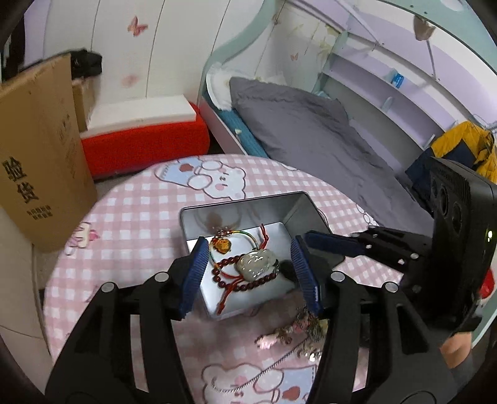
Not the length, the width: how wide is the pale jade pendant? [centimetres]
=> Close to 3.2 centimetres.
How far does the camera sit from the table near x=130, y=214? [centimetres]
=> The camera is 19.8 centimetres from the table.
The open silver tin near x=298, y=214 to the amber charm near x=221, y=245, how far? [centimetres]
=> Straight line: 9.9 centimetres.
